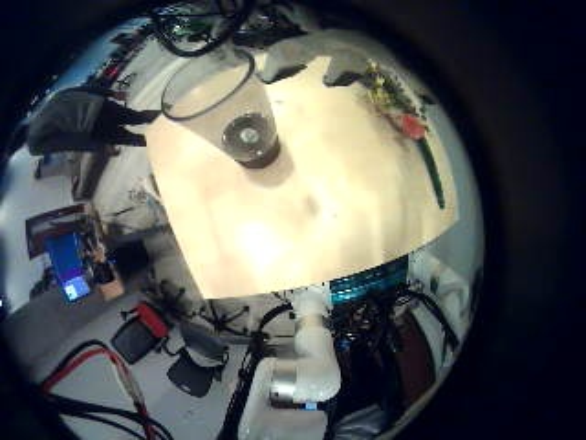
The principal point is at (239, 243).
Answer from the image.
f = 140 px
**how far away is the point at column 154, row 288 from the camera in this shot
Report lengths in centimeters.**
Around 183.3 centimeters.

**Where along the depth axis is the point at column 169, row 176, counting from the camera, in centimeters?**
40.9 centimeters from the camera.

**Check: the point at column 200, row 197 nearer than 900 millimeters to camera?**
Yes

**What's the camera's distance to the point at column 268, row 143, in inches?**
I'd estimate 8.0 inches.

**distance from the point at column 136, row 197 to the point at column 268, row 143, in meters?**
That's roughly 1.365 meters.

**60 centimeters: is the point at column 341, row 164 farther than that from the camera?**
No

